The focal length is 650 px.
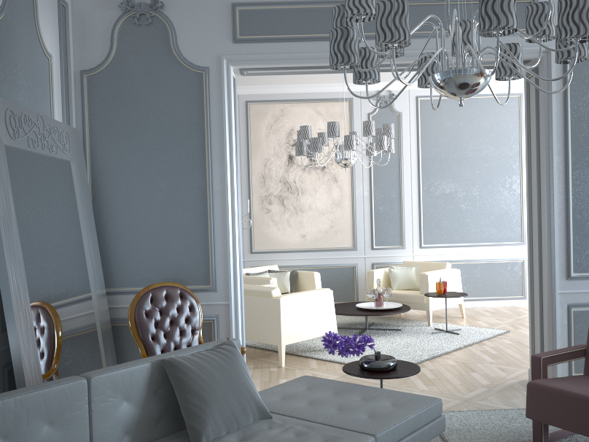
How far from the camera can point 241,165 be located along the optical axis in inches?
307

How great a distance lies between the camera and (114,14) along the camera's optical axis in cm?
412

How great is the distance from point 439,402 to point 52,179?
2265 millimetres

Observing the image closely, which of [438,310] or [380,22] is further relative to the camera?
[438,310]

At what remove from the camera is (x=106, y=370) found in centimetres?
238

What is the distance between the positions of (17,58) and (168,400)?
186 centimetres

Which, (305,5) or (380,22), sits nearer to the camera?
(380,22)

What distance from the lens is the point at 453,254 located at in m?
7.89

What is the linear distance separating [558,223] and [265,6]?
2352 millimetres

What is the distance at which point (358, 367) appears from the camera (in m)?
3.46

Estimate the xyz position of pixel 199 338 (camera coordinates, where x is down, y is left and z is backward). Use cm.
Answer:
(74, 59, -402)

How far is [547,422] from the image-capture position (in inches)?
123

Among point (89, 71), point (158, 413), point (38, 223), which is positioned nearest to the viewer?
point (158, 413)

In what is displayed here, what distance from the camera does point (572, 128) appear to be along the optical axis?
13.9 feet

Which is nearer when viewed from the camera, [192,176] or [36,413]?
[36,413]

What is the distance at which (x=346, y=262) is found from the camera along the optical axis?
785cm

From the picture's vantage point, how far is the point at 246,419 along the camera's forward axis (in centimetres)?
262

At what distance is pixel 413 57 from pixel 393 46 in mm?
2128

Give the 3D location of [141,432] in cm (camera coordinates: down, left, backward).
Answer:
(82, 59, -247)

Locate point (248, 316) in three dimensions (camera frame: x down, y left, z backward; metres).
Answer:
(0.80, 0.38, -5.44)

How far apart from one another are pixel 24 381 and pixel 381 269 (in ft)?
16.7

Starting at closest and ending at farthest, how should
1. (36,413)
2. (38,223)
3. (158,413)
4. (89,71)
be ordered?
1. (36,413)
2. (158,413)
3. (38,223)
4. (89,71)

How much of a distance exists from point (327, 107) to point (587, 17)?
18.8ft
